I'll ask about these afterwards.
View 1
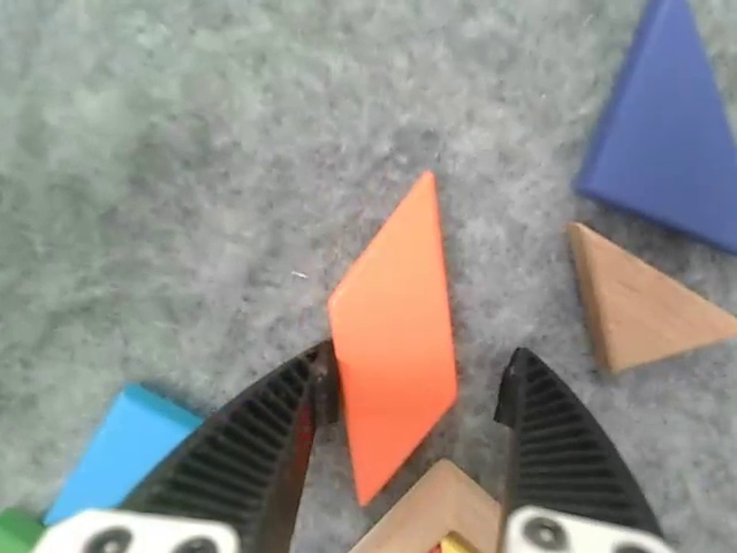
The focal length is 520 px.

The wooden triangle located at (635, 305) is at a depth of 12 cm.
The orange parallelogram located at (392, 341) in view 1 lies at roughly 12 cm from the camera.
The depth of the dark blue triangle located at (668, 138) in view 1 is 12 cm.
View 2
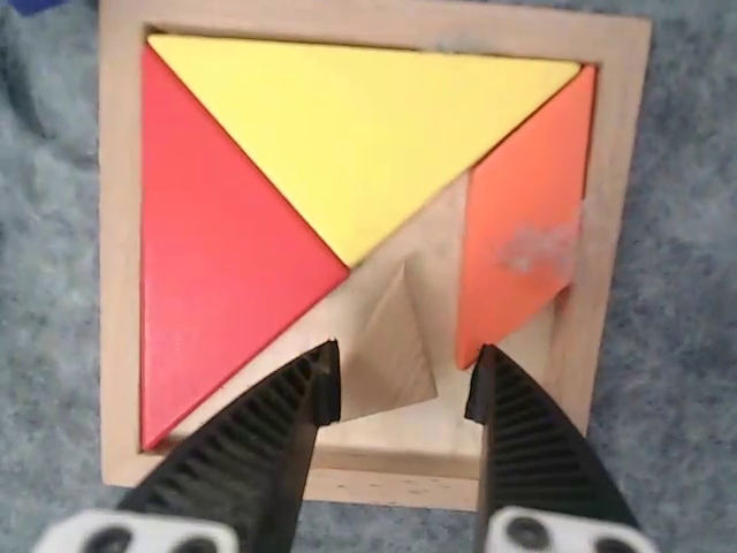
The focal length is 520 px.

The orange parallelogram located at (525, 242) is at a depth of 12 cm.
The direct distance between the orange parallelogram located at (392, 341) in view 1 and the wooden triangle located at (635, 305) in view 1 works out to 6 cm.
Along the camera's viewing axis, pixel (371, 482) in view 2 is 13 cm out.
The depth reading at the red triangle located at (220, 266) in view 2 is 12 cm.
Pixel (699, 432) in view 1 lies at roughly 14 cm from the camera.
